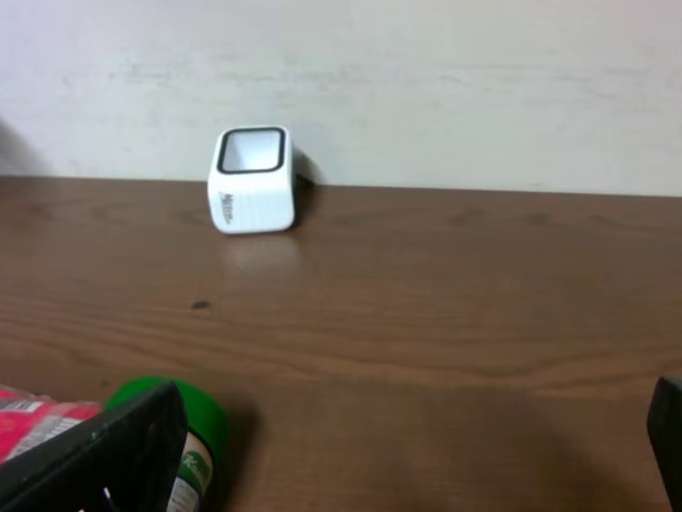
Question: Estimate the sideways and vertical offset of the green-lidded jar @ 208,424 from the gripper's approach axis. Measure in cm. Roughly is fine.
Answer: You'd move 11 cm left and 12 cm down.

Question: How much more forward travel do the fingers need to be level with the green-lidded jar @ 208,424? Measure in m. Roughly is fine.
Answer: Roughly 0.11 m ahead of the tips.

